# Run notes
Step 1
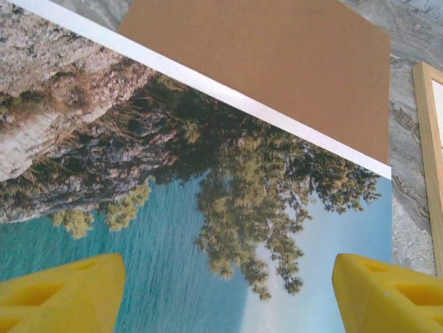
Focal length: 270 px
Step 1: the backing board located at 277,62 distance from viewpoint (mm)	283
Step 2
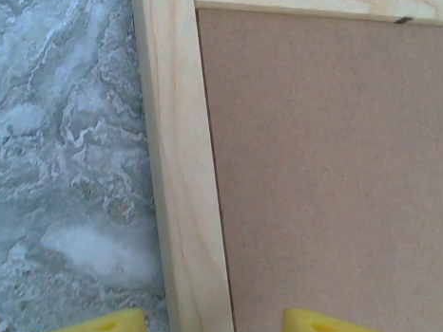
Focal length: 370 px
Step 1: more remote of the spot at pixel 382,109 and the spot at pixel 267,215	spot at pixel 382,109
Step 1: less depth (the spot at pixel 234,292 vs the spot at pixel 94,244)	spot at pixel 94,244
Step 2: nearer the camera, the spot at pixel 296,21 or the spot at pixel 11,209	spot at pixel 11,209
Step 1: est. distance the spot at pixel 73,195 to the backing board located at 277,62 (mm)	226
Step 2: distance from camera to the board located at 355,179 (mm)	136
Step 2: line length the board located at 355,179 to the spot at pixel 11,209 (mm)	112
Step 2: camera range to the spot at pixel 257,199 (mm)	121
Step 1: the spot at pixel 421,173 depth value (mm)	328
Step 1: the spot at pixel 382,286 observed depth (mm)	67
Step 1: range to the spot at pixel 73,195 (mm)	176
